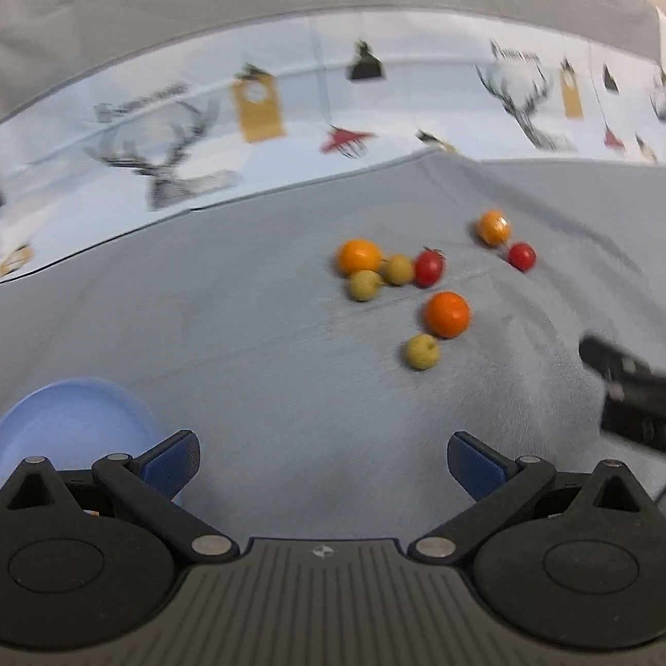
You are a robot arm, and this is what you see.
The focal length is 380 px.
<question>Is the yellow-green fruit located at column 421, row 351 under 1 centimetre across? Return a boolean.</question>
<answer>False</answer>
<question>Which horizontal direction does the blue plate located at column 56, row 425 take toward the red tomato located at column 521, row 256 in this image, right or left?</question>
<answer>Right</answer>
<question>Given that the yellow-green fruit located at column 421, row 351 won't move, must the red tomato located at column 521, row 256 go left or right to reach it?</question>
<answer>Left</answer>
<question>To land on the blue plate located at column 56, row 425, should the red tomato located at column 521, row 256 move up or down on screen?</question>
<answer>Down</answer>
